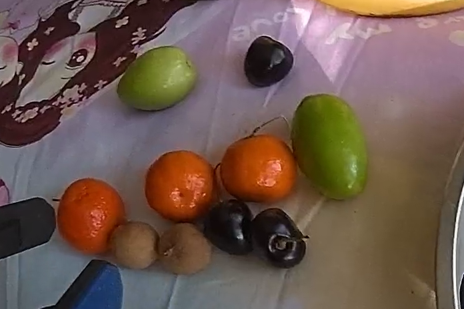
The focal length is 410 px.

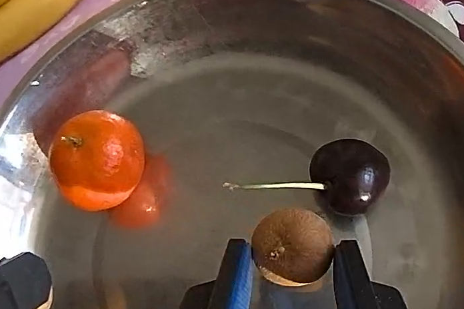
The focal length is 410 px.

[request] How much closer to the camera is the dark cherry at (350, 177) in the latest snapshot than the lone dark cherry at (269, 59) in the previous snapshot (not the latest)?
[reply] 104 mm
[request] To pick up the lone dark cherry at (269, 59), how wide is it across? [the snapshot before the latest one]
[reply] ~29 mm
